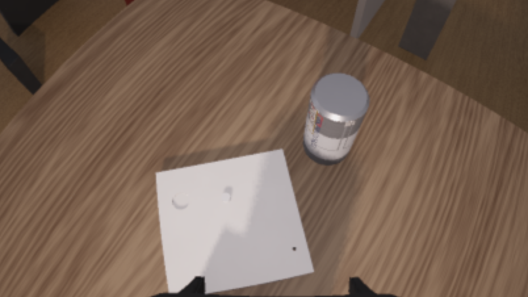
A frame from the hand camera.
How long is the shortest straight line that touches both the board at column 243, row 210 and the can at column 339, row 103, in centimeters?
Roughly 3.0 cm.

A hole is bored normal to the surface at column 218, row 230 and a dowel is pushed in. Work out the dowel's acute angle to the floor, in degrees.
Roughly 90°.

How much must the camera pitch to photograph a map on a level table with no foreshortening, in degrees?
Roughly 27°.

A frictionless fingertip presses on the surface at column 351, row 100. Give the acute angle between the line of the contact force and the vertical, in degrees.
Roughly 0°.

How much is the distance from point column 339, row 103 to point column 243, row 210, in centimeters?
Roughly 17.4 cm.

